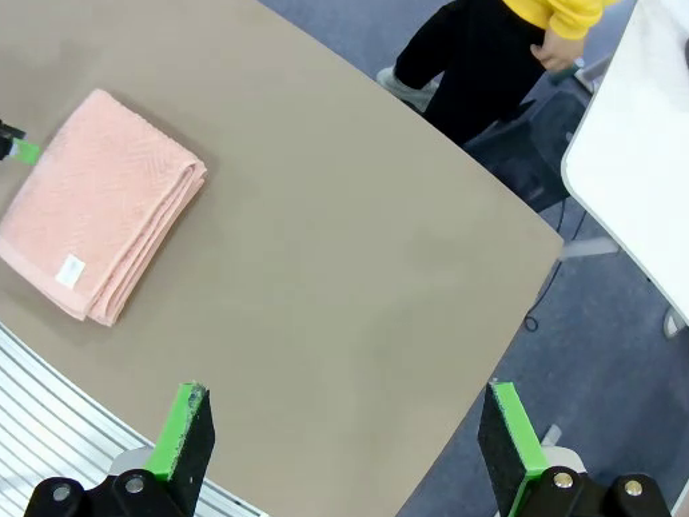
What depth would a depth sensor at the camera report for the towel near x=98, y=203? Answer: 54.0 centimetres
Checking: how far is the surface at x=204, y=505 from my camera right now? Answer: 72.3 centimetres
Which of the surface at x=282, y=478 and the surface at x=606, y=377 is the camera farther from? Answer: the surface at x=606, y=377
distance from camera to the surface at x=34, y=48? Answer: 58.2 centimetres
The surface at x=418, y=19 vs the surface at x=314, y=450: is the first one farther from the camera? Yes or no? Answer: yes
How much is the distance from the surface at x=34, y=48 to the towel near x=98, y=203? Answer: 30.9 centimetres
